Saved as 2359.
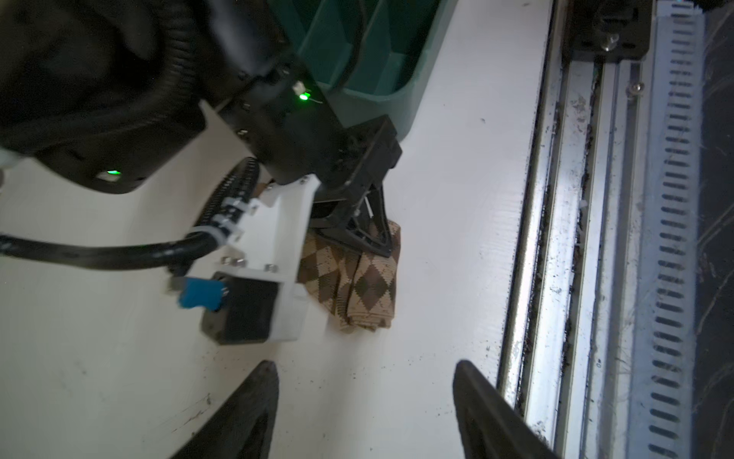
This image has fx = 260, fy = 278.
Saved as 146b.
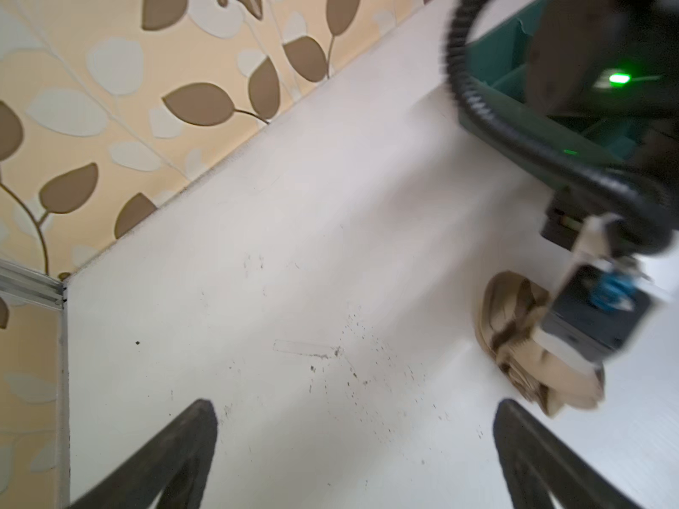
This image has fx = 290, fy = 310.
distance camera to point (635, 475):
19.8cm
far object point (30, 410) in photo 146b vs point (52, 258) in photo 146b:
point (52, 258) in photo 146b
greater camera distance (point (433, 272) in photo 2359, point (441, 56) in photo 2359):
point (441, 56) in photo 2359
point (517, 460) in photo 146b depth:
7.7cm
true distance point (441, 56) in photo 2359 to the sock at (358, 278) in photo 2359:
25.6cm
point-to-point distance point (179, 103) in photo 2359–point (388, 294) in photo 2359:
17.7cm
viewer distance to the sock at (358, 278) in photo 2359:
21.7cm
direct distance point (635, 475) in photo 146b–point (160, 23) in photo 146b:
72.6cm
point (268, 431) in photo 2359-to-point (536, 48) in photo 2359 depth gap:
19.1cm
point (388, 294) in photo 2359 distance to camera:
21.3cm
